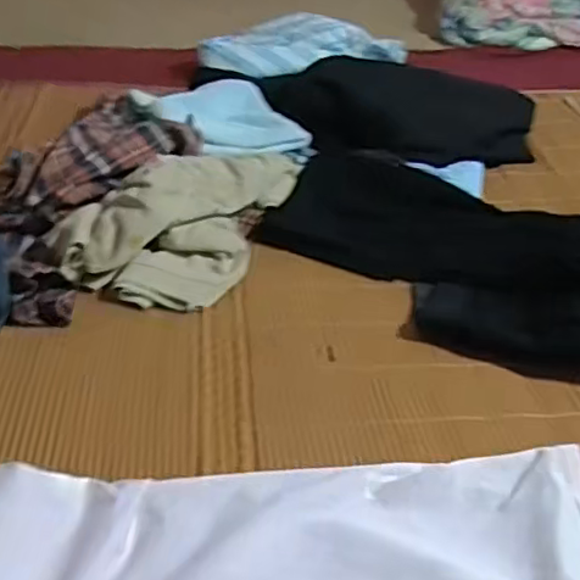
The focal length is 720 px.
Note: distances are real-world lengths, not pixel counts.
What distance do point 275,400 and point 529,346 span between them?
0.878 ft

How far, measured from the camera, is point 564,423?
25.56 inches

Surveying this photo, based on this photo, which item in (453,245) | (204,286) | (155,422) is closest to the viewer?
(155,422)

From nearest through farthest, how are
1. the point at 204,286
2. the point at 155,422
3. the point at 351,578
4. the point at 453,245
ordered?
the point at 351,578 < the point at 155,422 < the point at 204,286 < the point at 453,245

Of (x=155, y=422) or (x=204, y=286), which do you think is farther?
(x=204, y=286)

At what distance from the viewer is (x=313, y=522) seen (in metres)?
0.523

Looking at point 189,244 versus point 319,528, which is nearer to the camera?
point 319,528

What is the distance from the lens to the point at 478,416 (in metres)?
0.649

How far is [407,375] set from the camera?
0.685 metres

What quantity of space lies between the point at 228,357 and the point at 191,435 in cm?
9.9

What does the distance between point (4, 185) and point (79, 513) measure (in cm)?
48.8

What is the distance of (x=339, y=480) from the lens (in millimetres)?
556

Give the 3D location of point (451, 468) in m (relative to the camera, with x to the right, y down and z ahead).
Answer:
(0.129, 0.142, 0.575)

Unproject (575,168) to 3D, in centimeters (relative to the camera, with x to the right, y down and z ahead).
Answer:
(43.3, -18.3, 105.9)

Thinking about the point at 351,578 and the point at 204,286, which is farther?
the point at 204,286

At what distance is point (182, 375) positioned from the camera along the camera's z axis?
665 mm

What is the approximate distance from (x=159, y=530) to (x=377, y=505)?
159 millimetres

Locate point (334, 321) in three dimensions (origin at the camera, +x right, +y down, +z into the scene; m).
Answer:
(0.046, 0.032, 0.741)

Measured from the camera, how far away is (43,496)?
50.9 cm

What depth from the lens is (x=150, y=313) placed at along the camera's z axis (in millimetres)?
729

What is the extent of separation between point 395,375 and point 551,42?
1.070 metres

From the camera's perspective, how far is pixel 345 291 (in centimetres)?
78.5

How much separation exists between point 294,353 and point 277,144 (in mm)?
396
